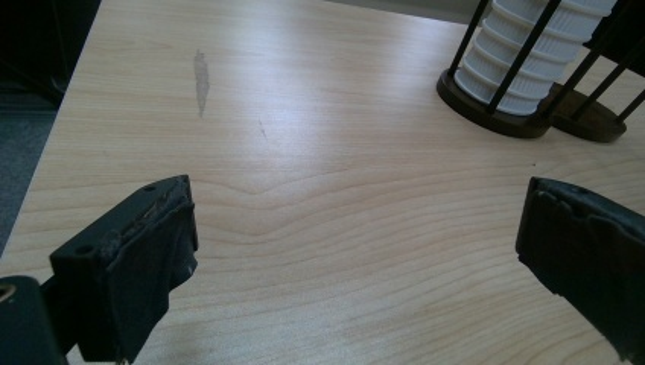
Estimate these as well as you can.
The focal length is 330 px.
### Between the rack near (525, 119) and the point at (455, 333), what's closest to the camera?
the point at (455, 333)

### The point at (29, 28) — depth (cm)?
97.2 centimetres

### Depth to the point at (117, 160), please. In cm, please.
15.9 centimetres

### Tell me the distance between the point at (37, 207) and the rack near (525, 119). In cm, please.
33.3 centimetres

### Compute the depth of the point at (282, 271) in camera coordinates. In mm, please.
136 millimetres

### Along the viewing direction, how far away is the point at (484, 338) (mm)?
135 millimetres

